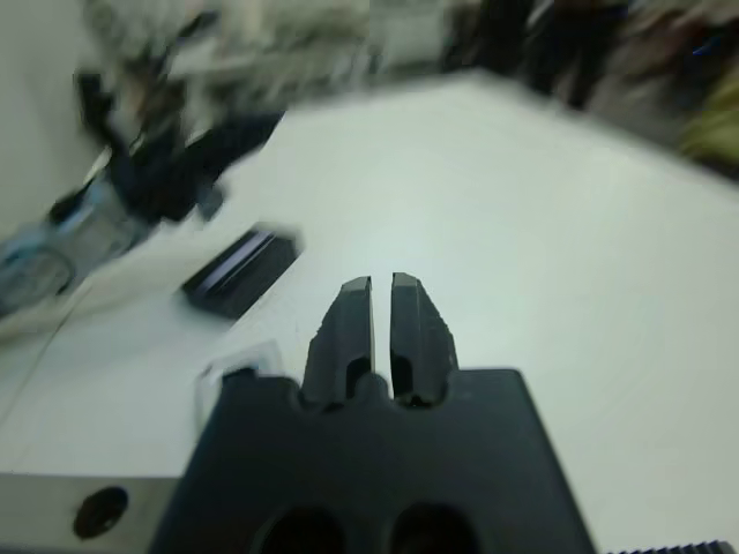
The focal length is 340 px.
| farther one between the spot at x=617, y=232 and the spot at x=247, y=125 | The spot at x=617, y=232. |
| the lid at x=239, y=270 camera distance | 12.6in. |
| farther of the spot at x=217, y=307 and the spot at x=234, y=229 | The spot at x=234, y=229. |
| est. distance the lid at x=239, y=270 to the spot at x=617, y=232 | 15.2in. |
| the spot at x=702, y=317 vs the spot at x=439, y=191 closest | The spot at x=702, y=317. |
